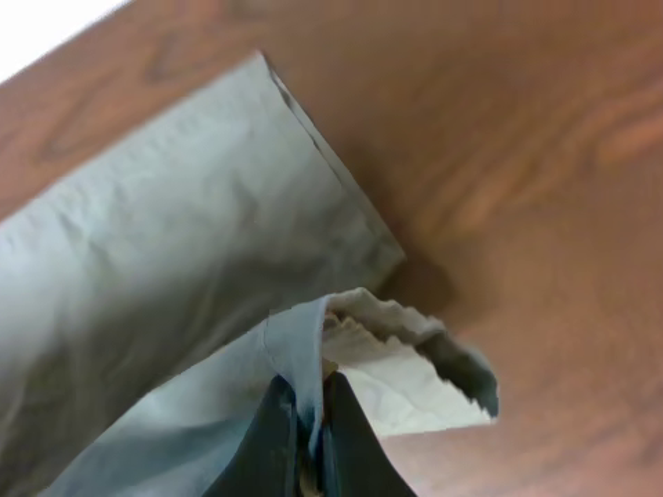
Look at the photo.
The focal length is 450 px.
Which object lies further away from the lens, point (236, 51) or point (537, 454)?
Point (236, 51)

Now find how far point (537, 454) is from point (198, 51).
419 mm

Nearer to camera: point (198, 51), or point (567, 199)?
Point (567, 199)

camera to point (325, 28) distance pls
379 mm

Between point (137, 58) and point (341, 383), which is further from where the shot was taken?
Point (137, 58)

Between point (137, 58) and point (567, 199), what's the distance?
390 mm

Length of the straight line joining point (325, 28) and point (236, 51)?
81 mm

